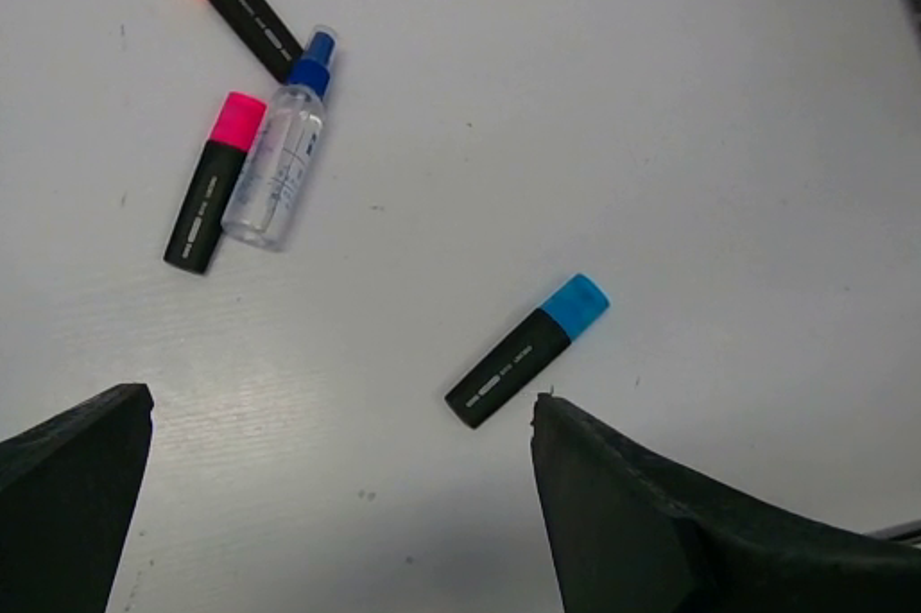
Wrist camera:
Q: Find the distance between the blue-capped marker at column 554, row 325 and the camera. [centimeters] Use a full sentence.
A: The z-distance from the camera to the blue-capped marker at column 554, row 325 is 38 cm.
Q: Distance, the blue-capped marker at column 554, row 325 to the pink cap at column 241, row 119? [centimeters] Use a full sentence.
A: The segment joining the blue-capped marker at column 554, row 325 and the pink cap at column 241, row 119 has a length of 21 cm.
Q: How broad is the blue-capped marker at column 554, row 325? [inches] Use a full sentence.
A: The blue-capped marker at column 554, row 325 has a width of 1 in.
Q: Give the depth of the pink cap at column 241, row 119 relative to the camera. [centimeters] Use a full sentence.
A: The pink cap at column 241, row 119 has a depth from the camera of 39 cm.
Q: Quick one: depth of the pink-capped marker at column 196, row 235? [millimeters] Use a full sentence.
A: In camera coordinates, the pink-capped marker at column 196, row 235 has a depth of 378 mm.
